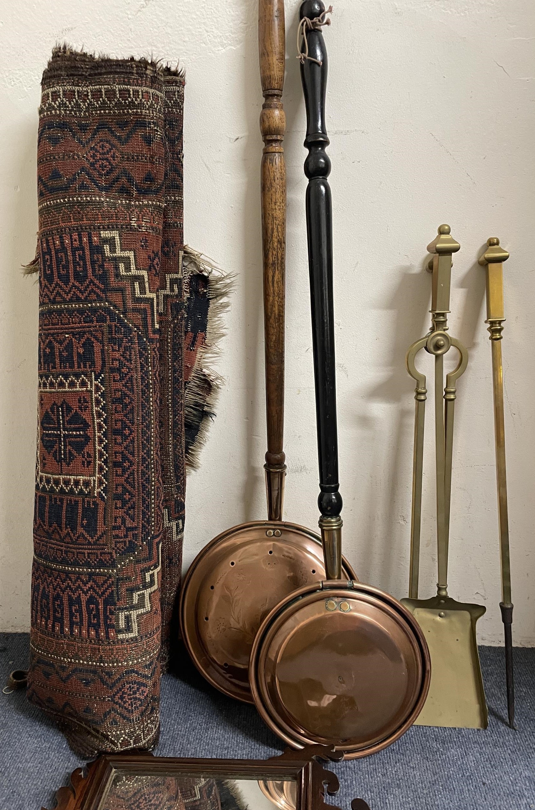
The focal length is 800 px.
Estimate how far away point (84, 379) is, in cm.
107.9
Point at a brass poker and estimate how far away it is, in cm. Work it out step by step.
Location: (499, 435)
Endpoints: (491, 240), (511, 726)
Size in pixels = √((511 − 491)² + (726 − 240)²) = 486 px
True size ≈ 72.1 cm
Distance from the camera = focal length × true size / size in pixels = 800 × 72.1 / 486 = 118.7 cm
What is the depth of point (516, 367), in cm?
124.6
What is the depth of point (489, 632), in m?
1.31
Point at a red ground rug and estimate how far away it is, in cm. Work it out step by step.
Location: (115, 392)
Endpoints: (105, 747), (120, 62)
Size in pixels = √((120 − 105)² + (747 − 62)²) = 685 px
True size ≈ 93.4 cm
Distance from the camera = focal length × true size / size in pixels = 800 × 93.4 / 685 = 109.1 cm
